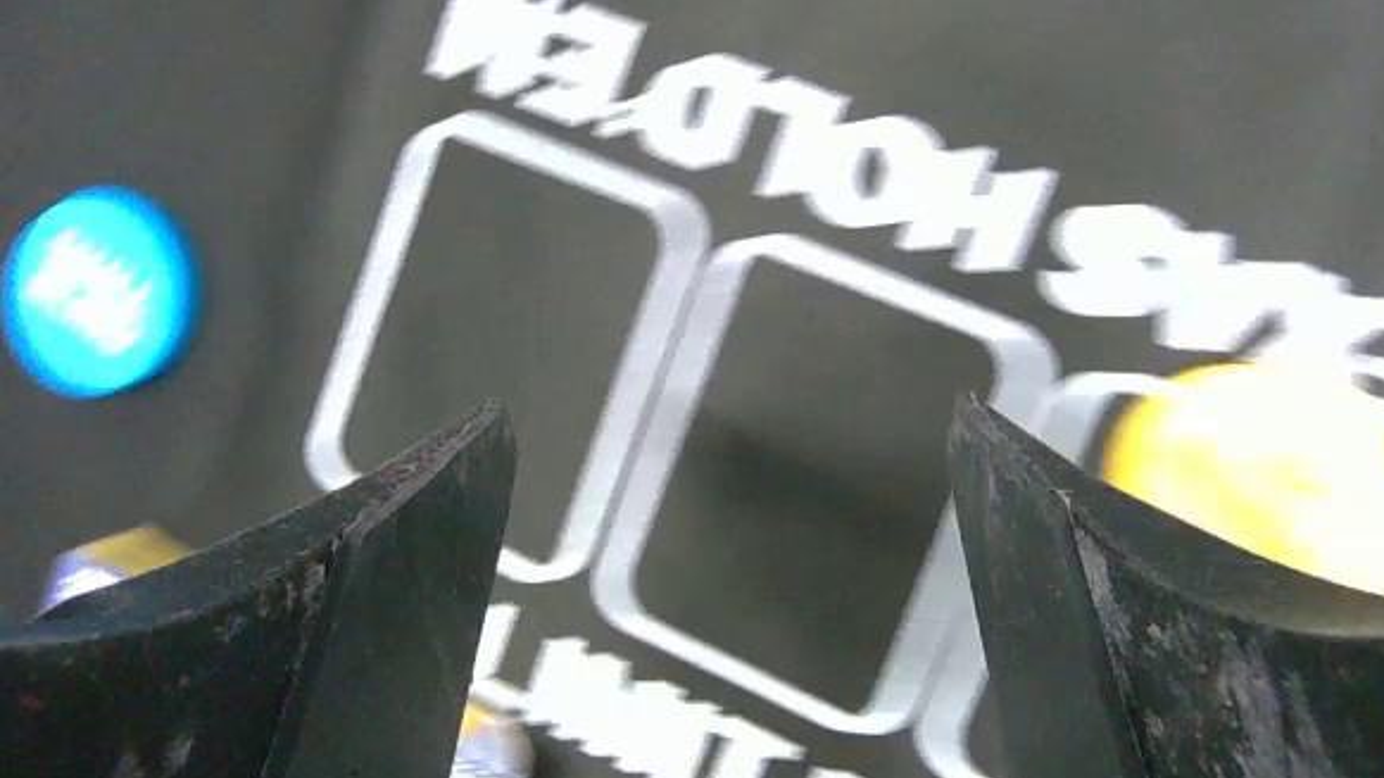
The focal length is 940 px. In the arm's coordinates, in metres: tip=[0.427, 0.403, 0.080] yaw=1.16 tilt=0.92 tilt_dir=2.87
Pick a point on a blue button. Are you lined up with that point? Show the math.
Blue button: pixel (98, 270)
Spot straight below the gripper: (788, 404)
Error right in the picture ≈ -0.173 m
Error up in the picture ≈ 0.034 m
Picture right, in the arm's axes = (cos(yaw), sin(yaw)) = (cos(1.16), sin(1.16)) = (0.399, 0.917)
Picture up, in the arm's axes = (-sin(yaw), cos(yaw)) = (-0.917, 0.399)
Move = error right × picture right + error up × picture up = -0.173 × (0.399, 0.917) + 0.034 × (-0.917, 0.399) = (-0.100, -0.145) m
New position = tip + move = (0.427, 0.403) + (-0.100, -0.145) = (0.327, 0.258) m
Length of the move = √((-0.100)² + (-0.145)²) = 0.176 m
Lined up (within 0.02 m)? 0.176 ≥ 0.02, so no
